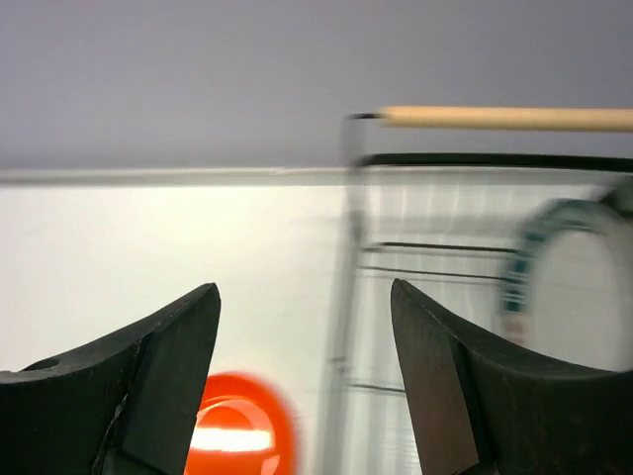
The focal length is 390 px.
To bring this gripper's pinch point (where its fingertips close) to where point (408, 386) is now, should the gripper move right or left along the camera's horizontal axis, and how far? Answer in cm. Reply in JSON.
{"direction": "right", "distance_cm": 3.4}

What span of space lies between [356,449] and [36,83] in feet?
1.852

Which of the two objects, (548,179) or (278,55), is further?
(548,179)

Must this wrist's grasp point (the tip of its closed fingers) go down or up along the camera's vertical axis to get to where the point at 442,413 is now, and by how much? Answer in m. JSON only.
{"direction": "down", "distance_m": 0.022}

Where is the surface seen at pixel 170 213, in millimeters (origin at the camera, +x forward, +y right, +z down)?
(557, -211, -39)

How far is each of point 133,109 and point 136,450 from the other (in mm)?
517

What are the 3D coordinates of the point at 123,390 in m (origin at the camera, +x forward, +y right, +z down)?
(0.077, -0.039, 0.030)

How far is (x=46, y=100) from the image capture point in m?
0.501

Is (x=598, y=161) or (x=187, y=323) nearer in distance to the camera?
(x=187, y=323)

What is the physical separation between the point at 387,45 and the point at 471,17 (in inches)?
3.23

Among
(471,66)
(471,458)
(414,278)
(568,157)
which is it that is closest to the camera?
(471,458)

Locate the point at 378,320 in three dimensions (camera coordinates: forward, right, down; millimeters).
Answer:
(446, 68, 91)

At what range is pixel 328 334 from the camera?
0.443 meters

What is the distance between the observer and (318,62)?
425mm

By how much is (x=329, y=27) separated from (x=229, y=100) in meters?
0.157

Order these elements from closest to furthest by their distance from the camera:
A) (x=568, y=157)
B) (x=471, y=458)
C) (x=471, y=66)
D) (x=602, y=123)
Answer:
1. (x=471, y=458)
2. (x=602, y=123)
3. (x=568, y=157)
4. (x=471, y=66)

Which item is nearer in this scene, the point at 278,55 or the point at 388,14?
the point at 388,14

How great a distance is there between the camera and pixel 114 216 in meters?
0.565

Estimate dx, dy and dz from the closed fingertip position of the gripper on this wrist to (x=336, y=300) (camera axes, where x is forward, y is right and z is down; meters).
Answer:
(0.315, 0.027, 0.052)

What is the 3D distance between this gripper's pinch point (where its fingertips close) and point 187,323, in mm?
49

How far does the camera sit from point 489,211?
19.75 inches

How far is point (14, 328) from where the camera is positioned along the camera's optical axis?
19.24 inches

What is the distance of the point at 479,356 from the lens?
7.8cm

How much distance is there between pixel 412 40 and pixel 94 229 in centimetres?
48.5

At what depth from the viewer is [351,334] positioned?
440 millimetres

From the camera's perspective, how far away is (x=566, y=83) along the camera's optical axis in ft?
1.378

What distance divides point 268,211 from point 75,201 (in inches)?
11.98
